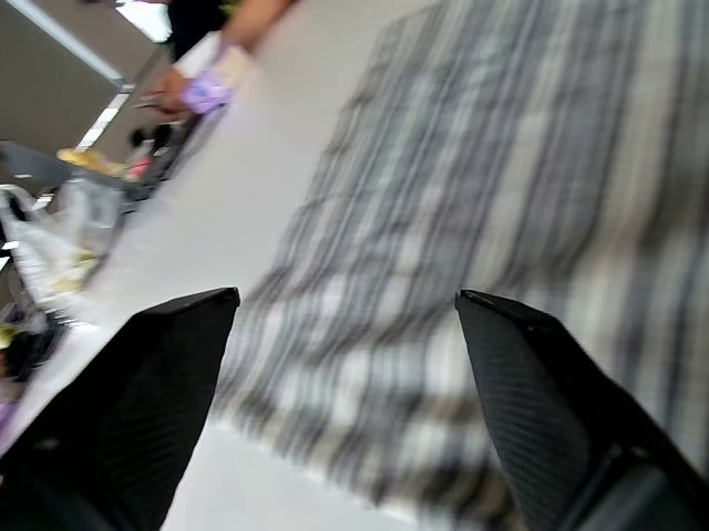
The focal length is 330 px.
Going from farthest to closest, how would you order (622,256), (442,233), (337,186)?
(337,186) → (442,233) → (622,256)

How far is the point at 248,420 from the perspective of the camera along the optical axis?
22.2cm

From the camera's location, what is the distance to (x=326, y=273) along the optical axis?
23.8 centimetres

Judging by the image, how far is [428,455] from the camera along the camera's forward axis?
5.25 inches

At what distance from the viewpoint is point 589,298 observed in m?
0.125

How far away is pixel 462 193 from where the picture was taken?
0.199m

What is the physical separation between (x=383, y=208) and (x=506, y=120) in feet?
0.301

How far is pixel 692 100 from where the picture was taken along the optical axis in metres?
0.140

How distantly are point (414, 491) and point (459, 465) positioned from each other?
2.1 cm

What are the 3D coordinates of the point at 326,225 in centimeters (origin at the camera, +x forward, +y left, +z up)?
(26.4, 2.4, 4.6)

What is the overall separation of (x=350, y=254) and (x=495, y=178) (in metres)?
0.102

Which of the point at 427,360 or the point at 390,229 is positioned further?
the point at 390,229

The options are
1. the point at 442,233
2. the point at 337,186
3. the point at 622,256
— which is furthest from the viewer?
the point at 337,186

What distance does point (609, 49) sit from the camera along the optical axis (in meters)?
0.182

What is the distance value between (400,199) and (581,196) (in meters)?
0.108

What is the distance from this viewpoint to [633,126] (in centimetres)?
15.1

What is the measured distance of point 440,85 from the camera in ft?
0.859

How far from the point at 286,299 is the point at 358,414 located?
11.3cm

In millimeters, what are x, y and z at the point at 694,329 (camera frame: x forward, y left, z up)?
(102, -103, -14)

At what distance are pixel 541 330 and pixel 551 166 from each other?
5.44 inches

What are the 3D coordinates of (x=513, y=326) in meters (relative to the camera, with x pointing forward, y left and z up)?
(0.067, -0.031, -0.009)

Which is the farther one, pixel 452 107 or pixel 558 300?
pixel 452 107

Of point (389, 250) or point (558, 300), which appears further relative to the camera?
point (389, 250)
